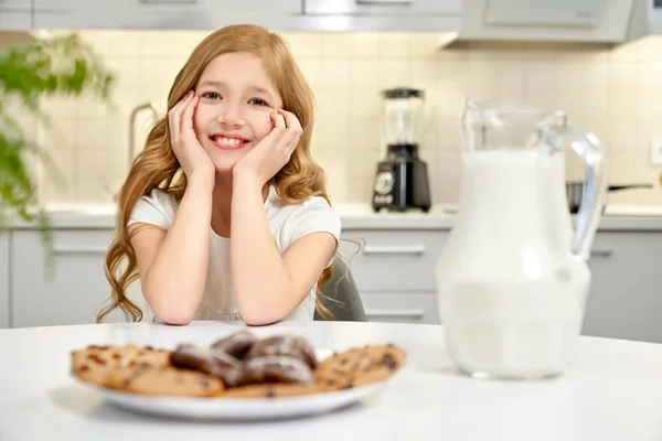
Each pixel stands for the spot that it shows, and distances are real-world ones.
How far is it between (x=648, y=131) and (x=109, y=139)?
1982 millimetres

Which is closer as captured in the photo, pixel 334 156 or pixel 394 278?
pixel 394 278

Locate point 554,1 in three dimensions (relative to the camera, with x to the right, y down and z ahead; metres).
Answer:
(0.74, -0.73, 3.11)

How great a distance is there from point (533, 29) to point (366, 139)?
710 mm

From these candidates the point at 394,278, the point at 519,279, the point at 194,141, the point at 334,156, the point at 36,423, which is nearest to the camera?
the point at 36,423

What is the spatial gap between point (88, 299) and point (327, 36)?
1.29m

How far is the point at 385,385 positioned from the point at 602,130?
9.66ft

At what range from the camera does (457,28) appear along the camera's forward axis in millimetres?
3076

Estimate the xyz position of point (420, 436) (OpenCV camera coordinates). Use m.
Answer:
(0.06, 0.15, 0.67)

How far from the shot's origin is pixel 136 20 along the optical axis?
9.84ft

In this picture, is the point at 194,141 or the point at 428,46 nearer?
the point at 194,141

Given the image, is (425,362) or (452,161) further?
(452,161)

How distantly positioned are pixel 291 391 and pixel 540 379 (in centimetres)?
30

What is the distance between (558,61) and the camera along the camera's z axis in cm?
346

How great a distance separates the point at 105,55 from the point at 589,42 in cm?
177

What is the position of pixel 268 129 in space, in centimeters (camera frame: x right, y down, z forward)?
(-11, -16, 164)

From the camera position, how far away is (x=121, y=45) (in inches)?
133

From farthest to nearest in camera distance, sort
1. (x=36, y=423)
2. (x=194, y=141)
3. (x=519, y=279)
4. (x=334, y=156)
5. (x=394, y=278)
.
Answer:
(x=334, y=156), (x=394, y=278), (x=194, y=141), (x=519, y=279), (x=36, y=423)

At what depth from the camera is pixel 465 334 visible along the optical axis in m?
0.85

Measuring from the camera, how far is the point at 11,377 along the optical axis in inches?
33.7

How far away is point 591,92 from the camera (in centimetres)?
348

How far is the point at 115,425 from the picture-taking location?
68cm

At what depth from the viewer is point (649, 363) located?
0.97 m
